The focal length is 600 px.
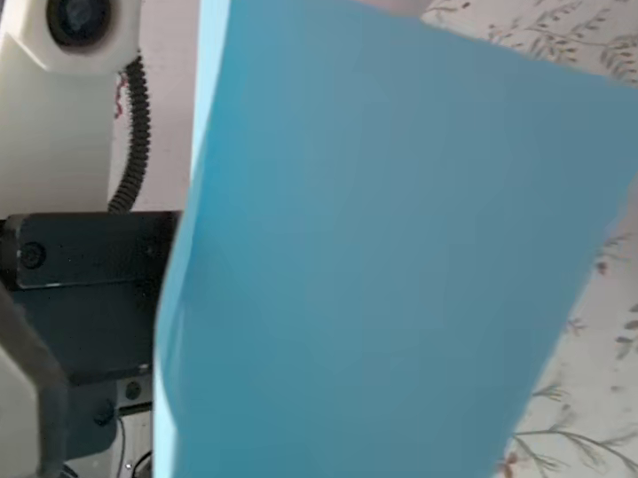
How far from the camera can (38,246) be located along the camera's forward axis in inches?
6.11

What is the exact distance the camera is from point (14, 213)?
161 millimetres

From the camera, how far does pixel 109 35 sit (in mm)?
163

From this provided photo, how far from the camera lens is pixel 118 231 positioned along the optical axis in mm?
172

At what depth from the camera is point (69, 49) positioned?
15.7 centimetres

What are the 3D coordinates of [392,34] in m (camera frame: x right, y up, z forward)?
(0.009, 0.025, 0.082)

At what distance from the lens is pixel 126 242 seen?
0.175 m

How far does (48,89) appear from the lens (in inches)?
6.16

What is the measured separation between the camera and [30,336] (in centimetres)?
9.5

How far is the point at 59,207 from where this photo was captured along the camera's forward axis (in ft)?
0.555
